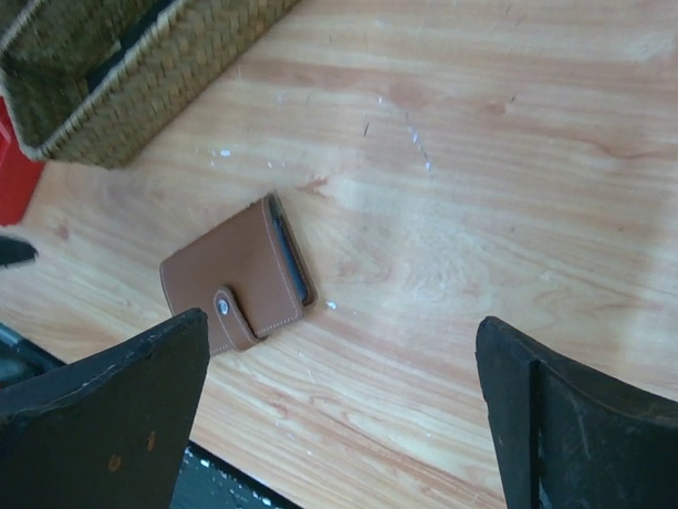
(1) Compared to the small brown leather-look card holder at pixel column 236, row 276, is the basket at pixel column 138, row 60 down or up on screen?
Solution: Up.
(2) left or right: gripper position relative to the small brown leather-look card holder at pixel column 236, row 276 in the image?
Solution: Right.
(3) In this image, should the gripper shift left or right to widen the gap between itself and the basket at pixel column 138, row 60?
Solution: Right.
